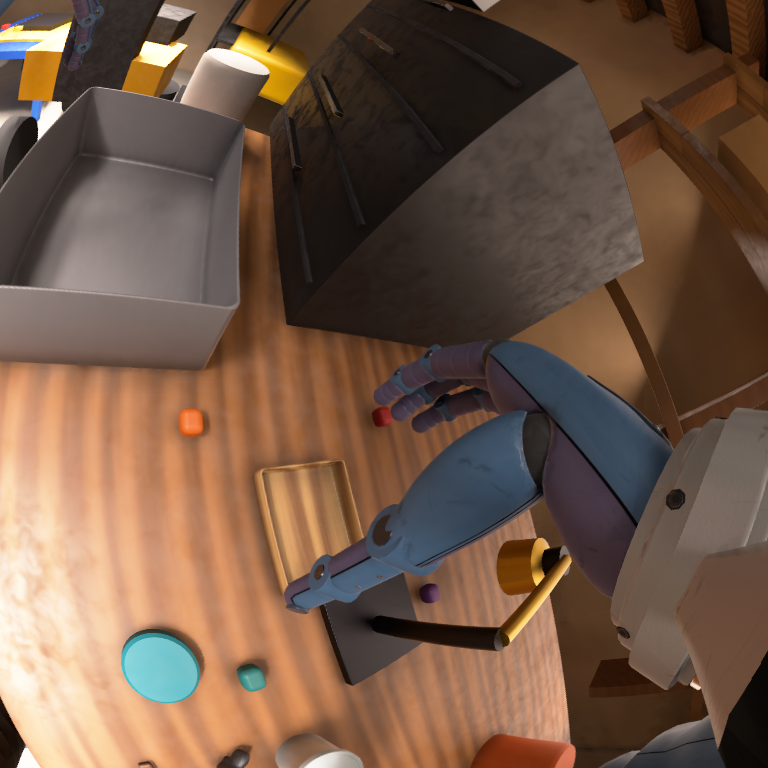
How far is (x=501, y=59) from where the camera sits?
9.17 inches

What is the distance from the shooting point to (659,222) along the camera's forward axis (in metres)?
0.990

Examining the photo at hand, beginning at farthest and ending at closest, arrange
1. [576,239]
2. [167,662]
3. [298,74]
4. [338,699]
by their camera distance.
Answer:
1. [298,74]
2. [576,239]
3. [338,699]
4. [167,662]

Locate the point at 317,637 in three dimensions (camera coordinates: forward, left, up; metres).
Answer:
(0.346, 0.089, -0.338)

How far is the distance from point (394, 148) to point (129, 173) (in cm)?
49.6

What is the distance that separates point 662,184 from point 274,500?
186.1 centimetres

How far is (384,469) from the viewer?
0.549m

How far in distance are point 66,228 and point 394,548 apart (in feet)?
1.966

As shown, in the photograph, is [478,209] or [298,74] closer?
[478,209]

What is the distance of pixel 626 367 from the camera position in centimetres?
115.7

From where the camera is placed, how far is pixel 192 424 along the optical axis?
342 mm

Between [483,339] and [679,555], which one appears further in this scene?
[483,339]

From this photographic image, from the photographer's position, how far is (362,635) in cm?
36.9

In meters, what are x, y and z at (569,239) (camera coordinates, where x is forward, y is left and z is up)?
(0.473, -0.320, 0.249)

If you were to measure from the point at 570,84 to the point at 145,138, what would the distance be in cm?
67.3

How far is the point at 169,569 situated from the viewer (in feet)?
0.905

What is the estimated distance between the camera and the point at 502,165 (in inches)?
12.21

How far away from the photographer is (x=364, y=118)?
0.409 meters

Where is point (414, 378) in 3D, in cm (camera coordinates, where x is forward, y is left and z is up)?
(19.6, -1.8, 0.3)

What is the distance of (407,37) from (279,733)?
1.056m

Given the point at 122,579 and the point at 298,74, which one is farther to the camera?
the point at 298,74

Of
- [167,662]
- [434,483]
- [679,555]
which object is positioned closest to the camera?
[679,555]
